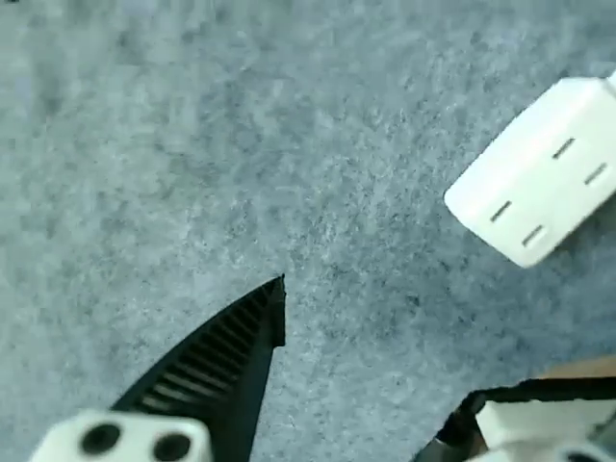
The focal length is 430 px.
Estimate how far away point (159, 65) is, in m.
0.132
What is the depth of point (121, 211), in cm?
14.9
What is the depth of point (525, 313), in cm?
14.7
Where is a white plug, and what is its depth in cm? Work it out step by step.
Pixel: (544, 175)
Endpoints: (512, 121), (597, 207)
Apparent size = sqrt((597 - 512)**2 + (207 - 121)**2) = 121 px
Real size ~ 3.2 cm
Distance = focal length * real size / apparent size = 430 * 3.2 / 121 = 11.4 cm
